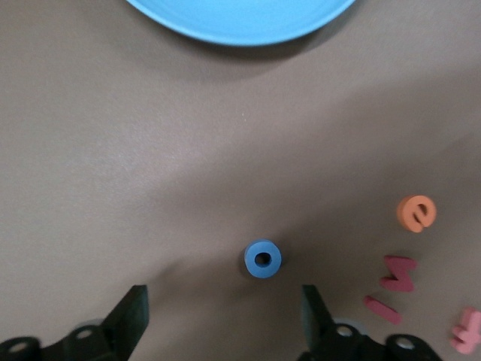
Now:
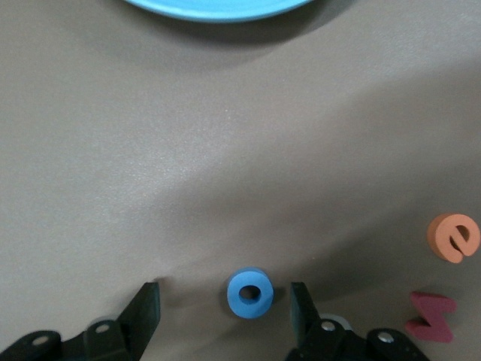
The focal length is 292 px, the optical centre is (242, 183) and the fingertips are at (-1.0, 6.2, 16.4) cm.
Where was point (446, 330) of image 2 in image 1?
[409, 283]
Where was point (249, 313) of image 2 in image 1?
[263, 274]
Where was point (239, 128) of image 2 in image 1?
[253, 129]
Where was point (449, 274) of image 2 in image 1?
[412, 241]
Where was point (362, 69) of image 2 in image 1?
[349, 81]
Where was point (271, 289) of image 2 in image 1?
[279, 255]
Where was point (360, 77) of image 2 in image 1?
[348, 87]
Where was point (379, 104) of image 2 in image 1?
[362, 109]
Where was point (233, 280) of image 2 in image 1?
[249, 249]
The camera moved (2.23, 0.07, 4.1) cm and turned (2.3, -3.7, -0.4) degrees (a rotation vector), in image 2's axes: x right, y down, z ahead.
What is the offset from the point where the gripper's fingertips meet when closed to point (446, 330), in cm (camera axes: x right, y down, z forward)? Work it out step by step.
In image 1: (409, 283)
Lens distortion: small
With the camera's turn undone = (409, 283) rotated by (-2.3, 3.7, 0.4) degrees = (437, 302)
Disparity in y = 302 - 330 = -28 px
Pixels from centre = 302 - 183 = 119 px
Depth = (focal length * move down - pixels from centre * move ahead) / disparity = (292 * 0.07 - 119 * 4.1) / (-28) = (20.44 - 487.9) / (-28) = -467.46 / (-28) = 16.7 cm
Right of the camera = (x - centre x) * depth / focal length = (446 - 242) * 16.7 / 292 = 11.7 cm
Down from the camera = (y - centre y) * depth / focal length = (330 - 183) * 16.7 / 292 = 8.4 cm
Offset = (right, down, depth) - fingertips = (11.7, 8.4, 16.7) - (-1.0, 6.2, 16.4) = (12.7, 2.2, 0.3) cm
If I closed now, would that point be between the fingertips? no
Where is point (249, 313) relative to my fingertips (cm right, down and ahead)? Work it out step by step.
In image 1: (263, 274)
Lens distortion: small
With the camera's turn undone = (263, 274) rotated by (-2.3, 3.7, 0.4) degrees = (282, 288)
Disparity in x = 282 - 249 = 33 px
Pixels from centre = 282 - 242 = 40 px
Depth = (focal length * move right - pixels from centre * move ahead) / disparity = (292 * 2.23 - 40 * 4.1) / 33 = (651.16 - 164) / 33 = 487.16 / 33 = 14.8 cm
Right of the camera = (x - centre x) * depth / focal length = (249 - 242) * 14.8 / 292 = 0.4 cm
Down from the camera = (y - centre y) * depth / focal length = (313 - 183) * 14.8 / 292 = 6.6 cm
Offset = (right, down, depth) - fingertips = (0.4, 6.6, 14.8) - (-1.0, 6.2, 16.4) = (1.4, 0.4, -1.6) cm
If I closed now, would that point be between the fingertips? yes
